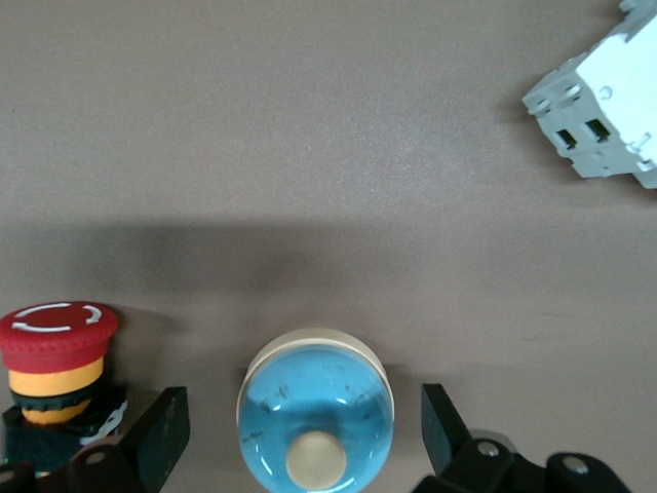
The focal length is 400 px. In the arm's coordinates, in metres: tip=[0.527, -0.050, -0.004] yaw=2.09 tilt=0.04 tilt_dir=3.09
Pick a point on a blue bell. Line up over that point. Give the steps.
Blue bell: pixel (315, 419)
Spot straight below the gripper: (304, 392)
Gap right in the image ≈ 0.005 m
Gap up in the image ≈ 0.005 m, after correcting for the viewing angle (in raw pixels, the point is below the landing spot)
Image right, in the arm's axes = (cos(yaw), sin(yaw)) = (cos(2.09), sin(2.09)) = (-0.496, 0.868)
Image up, in the arm's axes = (-sin(yaw), cos(yaw)) = (-0.868, -0.496)
Move = gap right × image right + gap up × image up = 0.005 × (-0.496, 0.868) + 0.005 × (-0.868, -0.496) = (-0.007, 0.002) m
New position = tip + move = (0.527, -0.050) + (-0.007, 0.002) = (0.520, -0.048) m
Distance to move = √((-0.007)² + 0.002²) = 0.007 m
Lined up before moving (within 0.02 m)? 0.007 < 0.02, so yes
